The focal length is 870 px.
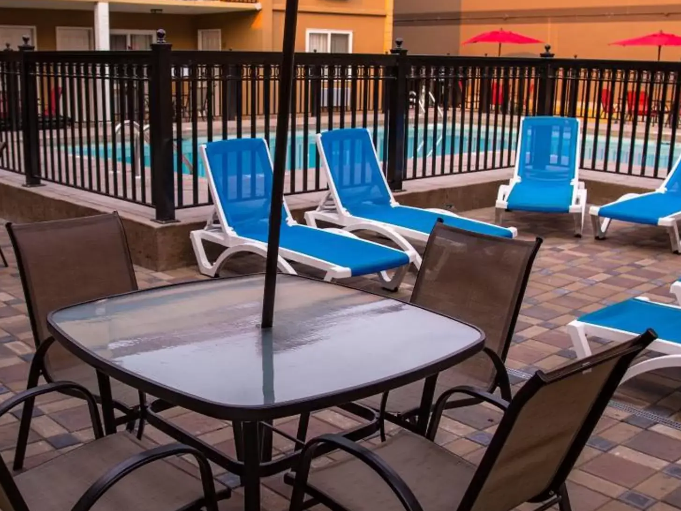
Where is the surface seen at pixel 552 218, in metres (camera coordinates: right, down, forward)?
(2.15, -0.37, 9.01)

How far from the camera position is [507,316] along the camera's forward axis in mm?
3349

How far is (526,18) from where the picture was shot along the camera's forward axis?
78.8ft

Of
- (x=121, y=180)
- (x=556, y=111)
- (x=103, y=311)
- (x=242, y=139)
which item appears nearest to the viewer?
(x=103, y=311)

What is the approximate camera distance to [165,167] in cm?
643

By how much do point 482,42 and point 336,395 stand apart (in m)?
22.9

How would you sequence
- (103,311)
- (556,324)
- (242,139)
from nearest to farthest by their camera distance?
1. (103,311)
2. (556,324)
3. (242,139)

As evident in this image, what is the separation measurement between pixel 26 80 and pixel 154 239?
8.20 feet

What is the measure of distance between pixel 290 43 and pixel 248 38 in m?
19.1

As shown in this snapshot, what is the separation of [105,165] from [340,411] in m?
4.61

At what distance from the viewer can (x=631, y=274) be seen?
6.74 metres

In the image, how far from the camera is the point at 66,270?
3.39 meters

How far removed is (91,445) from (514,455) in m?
1.30

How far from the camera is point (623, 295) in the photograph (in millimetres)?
6110

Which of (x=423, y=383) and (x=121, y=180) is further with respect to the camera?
(x=121, y=180)

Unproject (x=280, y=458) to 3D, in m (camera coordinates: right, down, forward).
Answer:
(-0.19, 0.63, 2.68)

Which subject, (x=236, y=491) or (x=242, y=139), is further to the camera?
(x=242, y=139)

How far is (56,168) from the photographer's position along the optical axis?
8.33m

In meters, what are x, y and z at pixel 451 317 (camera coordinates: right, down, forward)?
(0.40, 0.23, 3.17)

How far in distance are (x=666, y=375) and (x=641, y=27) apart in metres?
19.4

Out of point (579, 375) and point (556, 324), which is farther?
point (556, 324)

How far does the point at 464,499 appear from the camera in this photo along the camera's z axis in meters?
2.03

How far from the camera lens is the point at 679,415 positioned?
4.10 meters
